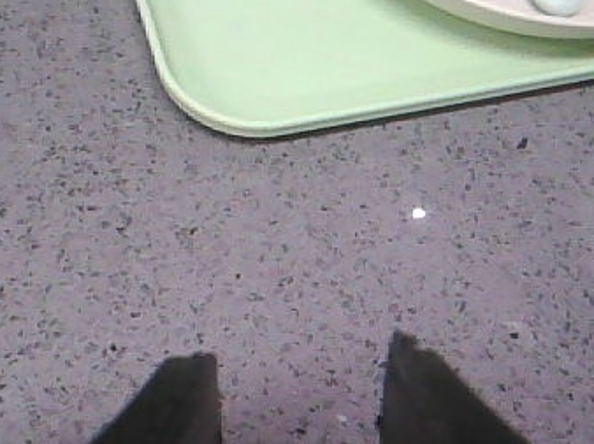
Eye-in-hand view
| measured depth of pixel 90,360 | 25.4 centimeters |
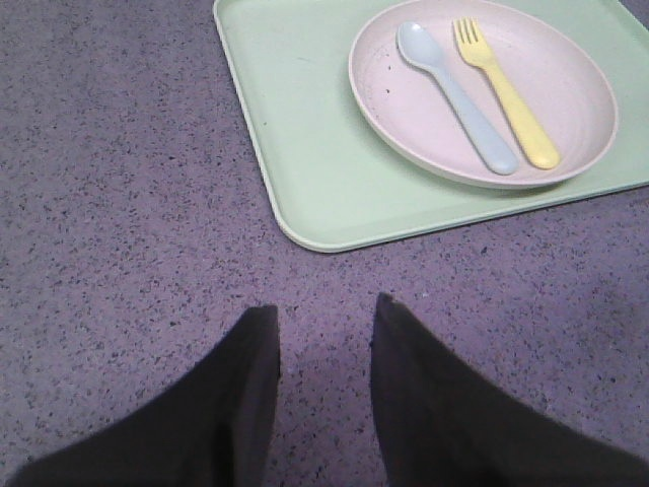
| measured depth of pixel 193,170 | 33.0 centimeters |
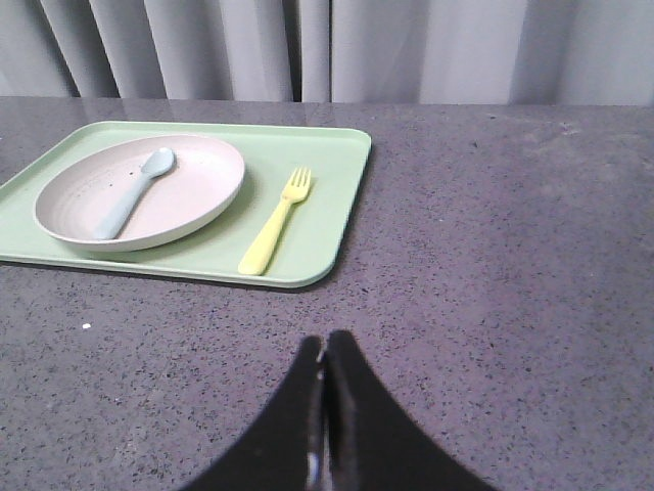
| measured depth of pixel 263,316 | 37.4 centimeters |
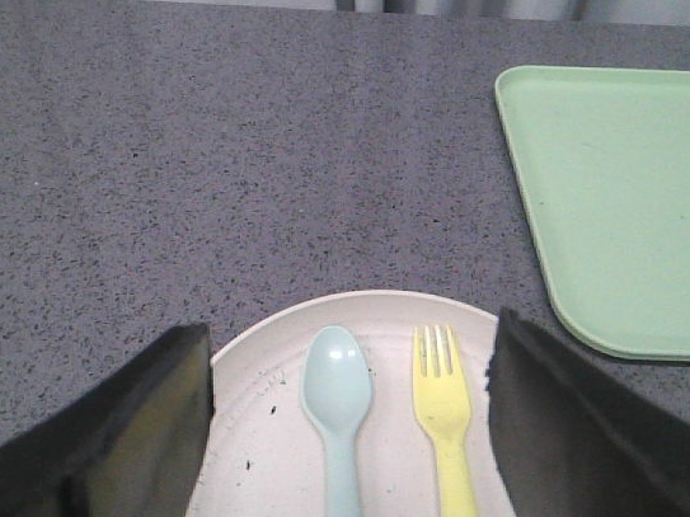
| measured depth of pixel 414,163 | 42.0 centimeters |
